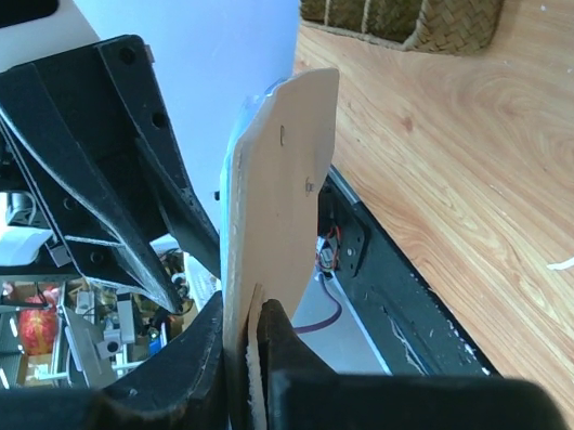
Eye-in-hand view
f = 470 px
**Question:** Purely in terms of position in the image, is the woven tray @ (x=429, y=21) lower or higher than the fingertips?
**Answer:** higher

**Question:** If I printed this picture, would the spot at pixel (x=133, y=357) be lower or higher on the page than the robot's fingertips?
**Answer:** lower

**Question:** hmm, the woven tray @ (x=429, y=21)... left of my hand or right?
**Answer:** right

